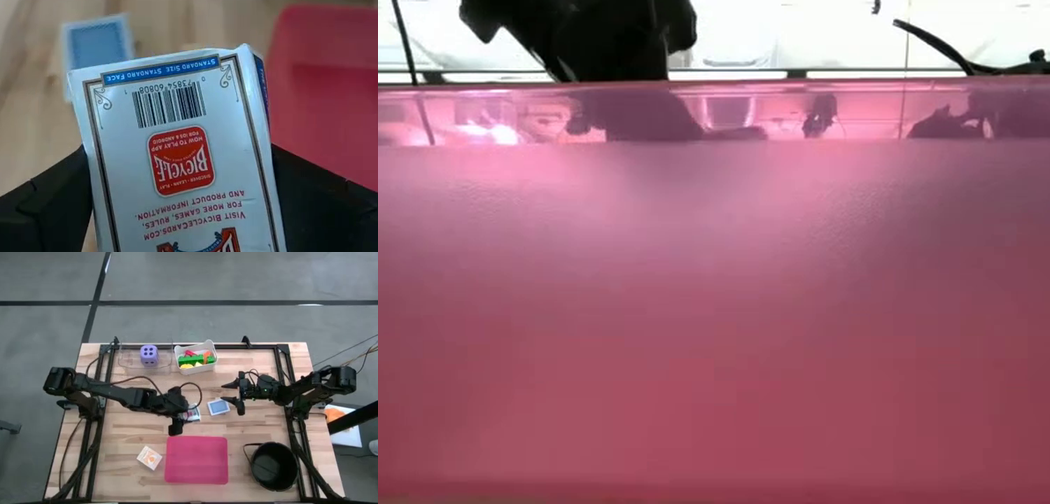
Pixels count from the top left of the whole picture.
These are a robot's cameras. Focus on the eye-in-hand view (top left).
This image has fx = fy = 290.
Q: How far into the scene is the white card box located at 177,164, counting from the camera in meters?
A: Approximately 0.091 m.
